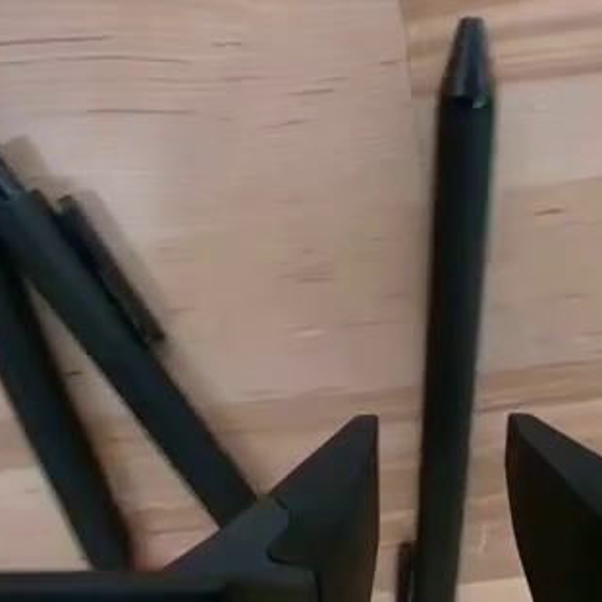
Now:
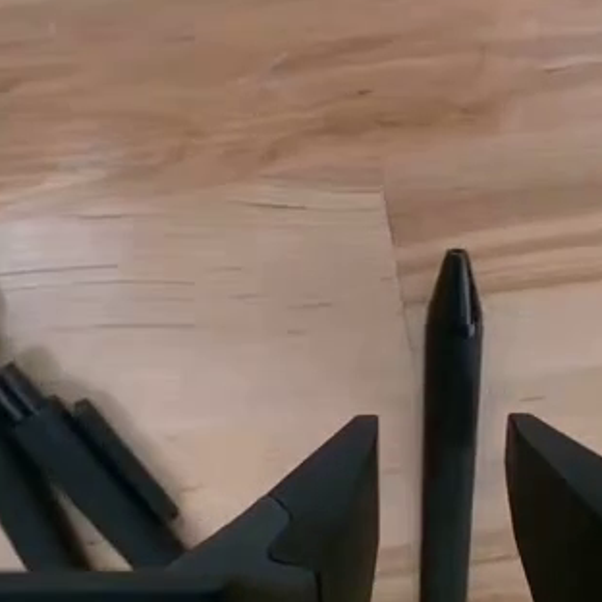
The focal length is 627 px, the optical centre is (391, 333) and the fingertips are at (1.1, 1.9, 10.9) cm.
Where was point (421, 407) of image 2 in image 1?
[428, 219]
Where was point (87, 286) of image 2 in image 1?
[72, 62]
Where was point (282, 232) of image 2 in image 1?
[284, 1]
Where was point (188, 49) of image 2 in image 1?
out of view
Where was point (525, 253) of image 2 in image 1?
[542, 35]
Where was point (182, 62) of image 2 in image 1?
out of view
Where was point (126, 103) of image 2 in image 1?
out of view
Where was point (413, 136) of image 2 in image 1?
out of view
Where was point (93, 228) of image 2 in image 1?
out of view
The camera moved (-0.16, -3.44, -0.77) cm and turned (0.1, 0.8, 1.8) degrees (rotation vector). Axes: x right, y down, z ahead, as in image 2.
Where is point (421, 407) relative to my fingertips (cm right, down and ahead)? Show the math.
Same point in image 1: (428, 219)
Lens distortion: small
With the camera's turn undone = (428, 219) rotated by (-0.1, -0.8, -1.8) degrees = (416, 219)
Disparity in y = 219 - 407 = -188 px
Pixels from centre = 219 - 333 = -114 px
Depth = (focal length * move down - pixels from centre * move ahead) / disparity = (627 * (-3.44) - (-114) * (-0.77)) / (-188) = (-2156.88 - 87.78) / (-188) = -2244.66 / (-188) = 11.9 cm
Right of the camera = (x - centre x) * depth / focal length = (421 - 391) * 11.9 / 627 = 0.6 cm
Down from the camera = (y - centre y) * depth / focal length = (407 - 333) * 11.9 / 627 = 1.4 cm
From the fingertips = (right, down, depth) - fingertips = (0.6, 1.4, 11.9) - (1.1, 1.9, 10.9) = (-0.5, -0.5, 1.0) cm
Between the fingers? maybe
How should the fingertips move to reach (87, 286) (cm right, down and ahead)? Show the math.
Same point in image 1: (72, 62)
Lens distortion: small
With the camera's turn undone = (72, 62) rotated by (-0.1, -0.8, -1.8) degrees = (53, 72)
Disparity in y = 72 - 286 = -214 px
Pixels from centre = 72 - 333 = -261 px
Depth = (focal length * move down - pixels from centre * move ahead) / disparity = (627 * (-3.44) - (-261) * (-0.77)) / (-214) = (-2156.88 - 200.97) / (-214) = -2357.85 / (-214) = 11.0 cm
Right of the camera = (x - centre x) * depth / focal length = (87 - 391) * 11.0 / 627 = -5.3 cm
Down from the camera = (y - centre y) * depth / focal length = (286 - 333) * 11.0 / 627 = -0.8 cm
From the fingertips = (right, down, depth) - fingertips = (-5.3, -0.8, 11.0) - (1.1, 1.9, 10.9) = (-6.4, -2.7, 0.1) cm
Between the fingers? no
